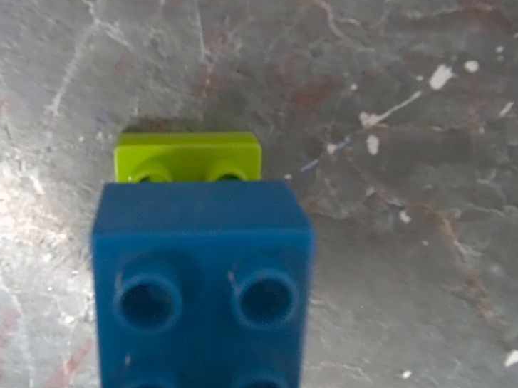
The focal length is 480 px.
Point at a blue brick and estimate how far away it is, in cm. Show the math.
Position in the image: (201, 253)
Endpoints: (101, 383), (299, 378)
Span in the image = sqrt((299 - 101)^2 + (383 - 378)^2) = 198 px
True span: about 3.0 cm
Depth = focal length * true span / span in the image = 480 * 3.0 / 198 = 7.3 cm
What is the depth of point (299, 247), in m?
0.07
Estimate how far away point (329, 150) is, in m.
0.12
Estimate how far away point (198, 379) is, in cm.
7.2
